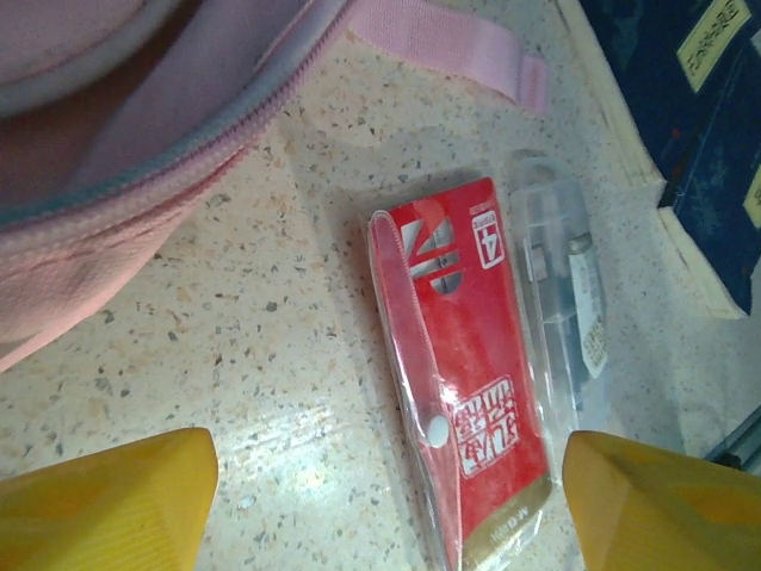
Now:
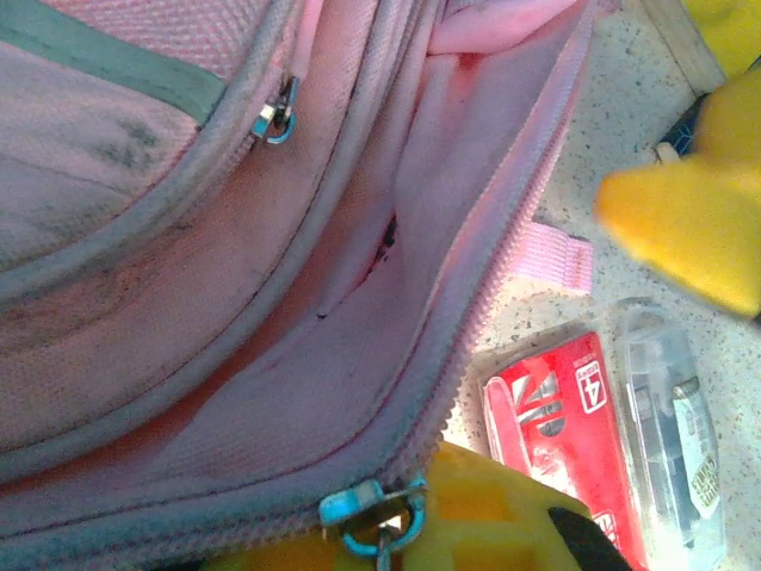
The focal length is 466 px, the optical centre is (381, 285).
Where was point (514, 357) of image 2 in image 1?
[403, 197]
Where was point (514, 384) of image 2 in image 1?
[404, 228]
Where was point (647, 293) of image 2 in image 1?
[541, 147]
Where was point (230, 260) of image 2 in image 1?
out of view
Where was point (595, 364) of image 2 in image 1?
[492, 214]
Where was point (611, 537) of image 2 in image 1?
[509, 404]
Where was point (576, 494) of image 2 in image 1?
[475, 361]
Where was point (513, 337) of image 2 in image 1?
[401, 178]
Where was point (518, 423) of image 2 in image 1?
[410, 276]
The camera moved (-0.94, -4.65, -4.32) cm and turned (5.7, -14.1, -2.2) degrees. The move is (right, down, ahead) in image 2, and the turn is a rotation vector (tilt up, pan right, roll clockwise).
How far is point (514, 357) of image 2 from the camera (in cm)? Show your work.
In image 1: (403, 197)
Lens distortion: small
Without the rotation = (403, 197) rotated by (-5.7, 14.1, 2.2) degrees = (523, 245)
Disparity in y = 245 - 357 = -112 px
Pixels from centre = 245 - 285 = -40 px
Depth = (focal length * move down - pixels from centre * move ahead) / disparity = (466 * (-4.65) - (-40) * (-4.32)) / (-112) = (-2166.9 - 172.8) / (-112) = -2339.7 / (-112) = 20.9 cm
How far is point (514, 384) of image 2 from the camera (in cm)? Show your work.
In image 1: (404, 228)
Lens distortion: small
Without the rotation = (404, 228) rotated by (-5.7, 14.1, 2.2) degrees = (524, 277)
Disparity in y = 277 - 384 = -107 px
Pixels from centre = 277 - 285 = -8 px
Depth = (focal length * move down - pixels from centre * move ahead) / disparity = (466 * (-4.65) - (-8) * (-4.32)) / (-107) = (-2166.9 - 34.56) / (-107) = -2201.46 / (-107) = 20.6 cm
